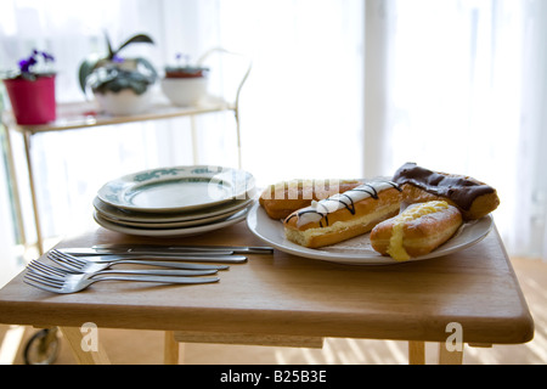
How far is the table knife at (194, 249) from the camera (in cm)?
77.5
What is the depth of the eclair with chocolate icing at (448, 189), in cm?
77.8
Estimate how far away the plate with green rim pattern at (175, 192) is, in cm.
90.6
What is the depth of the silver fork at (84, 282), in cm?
68.7
